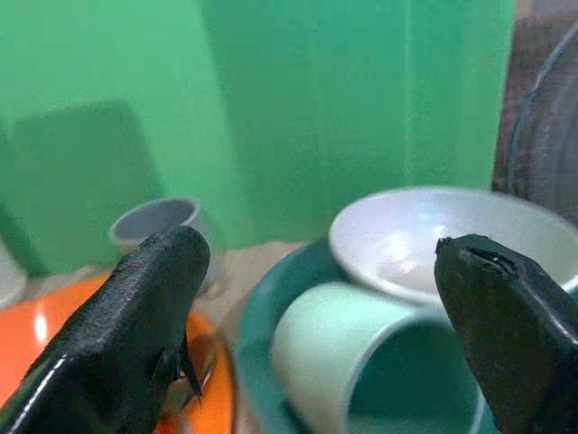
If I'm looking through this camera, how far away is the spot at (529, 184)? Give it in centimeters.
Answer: approx. 45.0cm
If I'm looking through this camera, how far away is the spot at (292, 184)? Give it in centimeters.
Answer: approx. 35.3cm
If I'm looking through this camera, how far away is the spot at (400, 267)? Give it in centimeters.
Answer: approx. 28.2cm
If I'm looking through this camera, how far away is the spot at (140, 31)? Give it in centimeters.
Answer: approx. 29.3cm
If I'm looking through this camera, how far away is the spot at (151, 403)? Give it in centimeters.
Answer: approx. 6.9cm
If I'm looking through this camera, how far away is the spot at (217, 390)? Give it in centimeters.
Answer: approx. 22.8cm
